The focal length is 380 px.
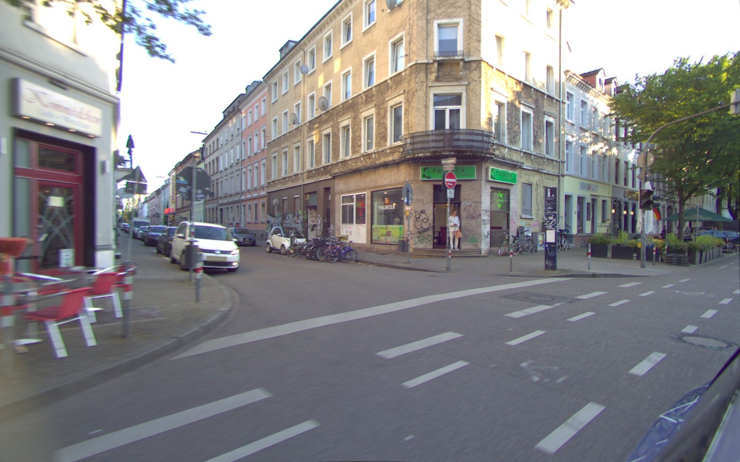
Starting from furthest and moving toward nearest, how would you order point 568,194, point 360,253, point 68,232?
point 568,194 > point 360,253 > point 68,232

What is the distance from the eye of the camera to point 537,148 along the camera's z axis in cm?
2091

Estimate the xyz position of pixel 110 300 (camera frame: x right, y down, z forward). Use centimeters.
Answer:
(-473, 131, 712)

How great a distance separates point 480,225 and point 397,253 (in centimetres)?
411

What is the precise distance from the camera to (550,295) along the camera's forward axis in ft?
27.3

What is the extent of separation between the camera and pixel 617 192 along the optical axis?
29.5m

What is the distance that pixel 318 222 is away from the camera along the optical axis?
26.4m

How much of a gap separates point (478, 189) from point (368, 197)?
6.13 meters

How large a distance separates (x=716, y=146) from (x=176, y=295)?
3071 cm

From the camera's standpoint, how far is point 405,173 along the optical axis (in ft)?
60.2

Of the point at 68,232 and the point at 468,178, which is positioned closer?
the point at 68,232

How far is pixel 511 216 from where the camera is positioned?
18962 mm

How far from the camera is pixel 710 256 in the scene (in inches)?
728

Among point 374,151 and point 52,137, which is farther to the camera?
point 374,151

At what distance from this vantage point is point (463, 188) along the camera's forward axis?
17.5 m

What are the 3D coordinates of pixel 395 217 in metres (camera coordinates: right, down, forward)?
(1.72, -0.47, 21.61)

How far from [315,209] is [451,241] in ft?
45.9

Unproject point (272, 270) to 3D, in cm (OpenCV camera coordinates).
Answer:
(-315, 145, 1301)

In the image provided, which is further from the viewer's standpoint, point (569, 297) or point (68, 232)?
point (68, 232)

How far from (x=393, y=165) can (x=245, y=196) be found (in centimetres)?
2645

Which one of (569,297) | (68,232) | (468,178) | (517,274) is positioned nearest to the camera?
(569,297)

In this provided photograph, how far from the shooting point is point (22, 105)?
299 inches

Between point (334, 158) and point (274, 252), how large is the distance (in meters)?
7.10
